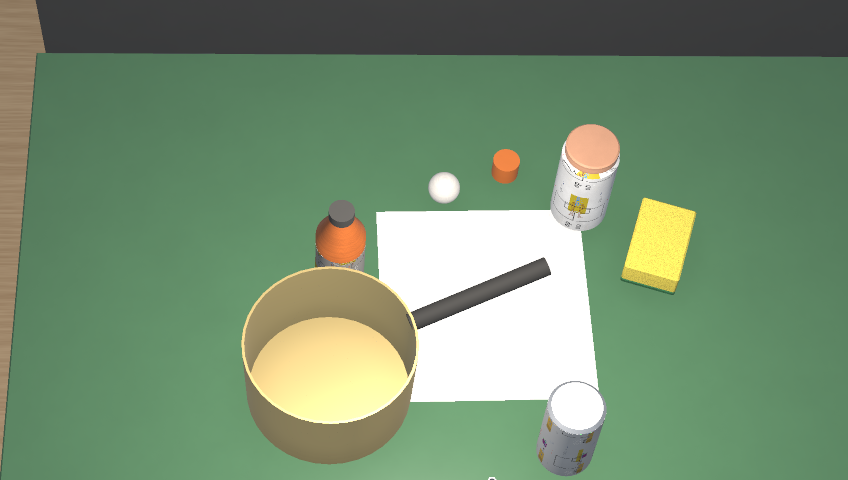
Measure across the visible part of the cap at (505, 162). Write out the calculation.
Actual span ≈ 4.2 cm
Opposite edges: (502, 182), (508, 149)
Span in the image = √((508 - 502)² + (182 - 149)²) = 34 px
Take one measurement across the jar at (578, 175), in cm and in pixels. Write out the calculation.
Actual span ≈ 6.7 cm
Opposite edges: (558, 170), (612, 184)
Span in the image = √((612 - 558)² + (184 - 170)²) = 56 px
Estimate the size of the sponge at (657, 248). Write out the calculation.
Actual span ≈ 11.1 cm
Opposite edges: (647, 287), (670, 204)
Span in the image = √((670 - 647)² + (287 - 204)²) = 86 px
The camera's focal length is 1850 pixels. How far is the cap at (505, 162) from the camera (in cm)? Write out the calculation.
Depth = focal length · actual span / span in the image = 1850 · 4.2 / 34 = 228.5 cm
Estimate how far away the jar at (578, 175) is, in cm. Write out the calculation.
Depth = focal length · actual span / span in the image = 1850 · 6.7 / 56 = 221.3 cm
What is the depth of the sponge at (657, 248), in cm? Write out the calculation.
Depth = focal length · actual span / span in the image = 1850 · 11.1 / 86 = 238.8 cm
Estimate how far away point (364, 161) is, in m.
2.35
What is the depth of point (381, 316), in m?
2.19
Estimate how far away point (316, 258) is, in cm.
218.3
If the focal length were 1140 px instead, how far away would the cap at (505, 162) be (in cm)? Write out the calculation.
Depth = focal length · actual span / span in the image = 1140 · 4.2 / 34 = 140.8 cm
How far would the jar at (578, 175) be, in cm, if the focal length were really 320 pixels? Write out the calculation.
Depth = focal length · actual span / span in the image = 320 · 6.7 / 56 = 38.3 cm
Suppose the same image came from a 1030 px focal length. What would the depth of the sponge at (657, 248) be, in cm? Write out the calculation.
Depth = focal length · actual span / span in the image = 1030 · 11.1 / 86 = 132.9 cm
